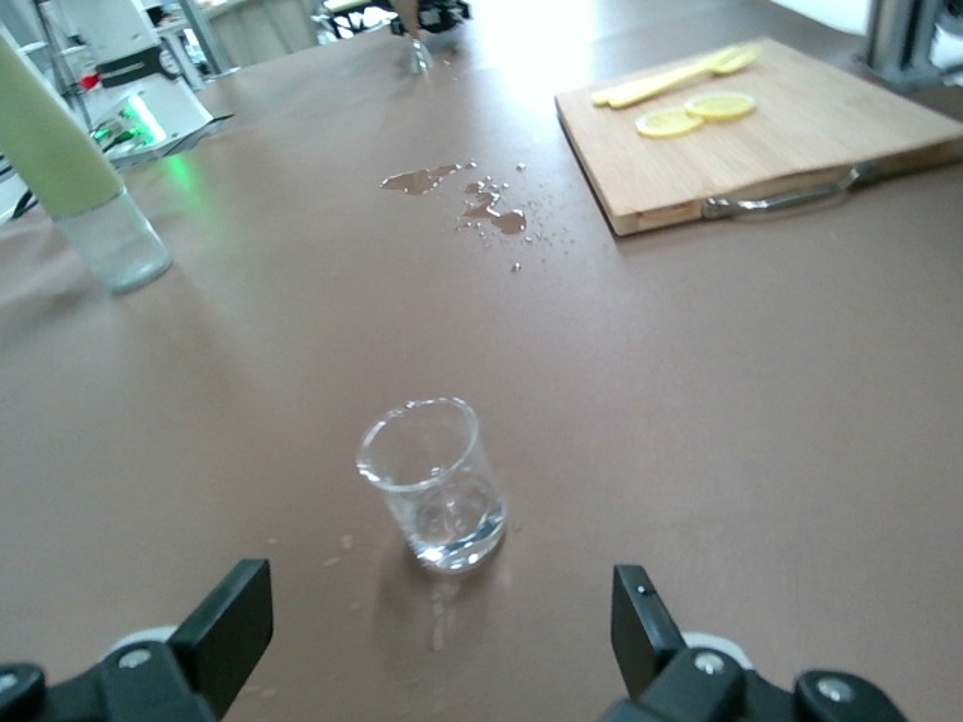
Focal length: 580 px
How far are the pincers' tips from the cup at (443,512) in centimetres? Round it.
6 centimeters.

